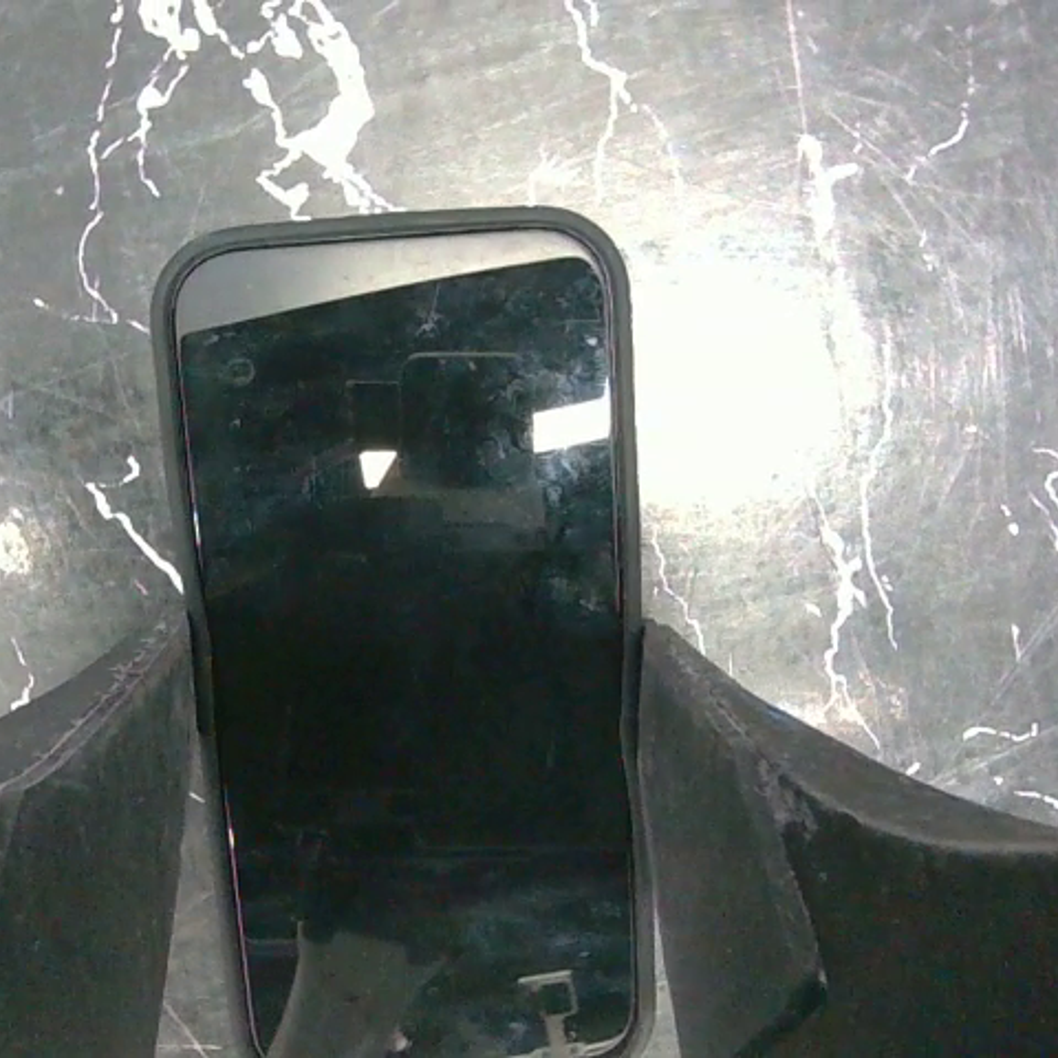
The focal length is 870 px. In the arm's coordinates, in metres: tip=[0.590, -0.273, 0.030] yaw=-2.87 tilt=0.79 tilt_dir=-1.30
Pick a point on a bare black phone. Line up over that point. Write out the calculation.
Bare black phone: at (402, 468)
Spot straight below the gripper: (422, 641)
Error right in the image ≈ -0.003 m
Error up in the image ≈ 0.029 m
Image right, in the arm's axes = (cos(yaw), sin(yaw)) = (cos(-2.87), sin(-2.87)) = (-0.963, -0.268)
Image up, in the arm's axes = (-sin(yaw), cos(yaw)) = (0.268, -0.963)
Move = error right × image right + error up × image up = -0.003 × (-0.963, -0.268) + 0.029 × (0.268, -0.963) = (0.011, -0.027) m
New position = tip + move = (0.590, -0.273) + (0.011, -0.027) = (0.601, -0.300) m
Distance to move = √(0.011² + (-0.027)²) = 0.029 m
Lined up before the move (within 0.02 m)? 0.029 ≥ 0.02, so no
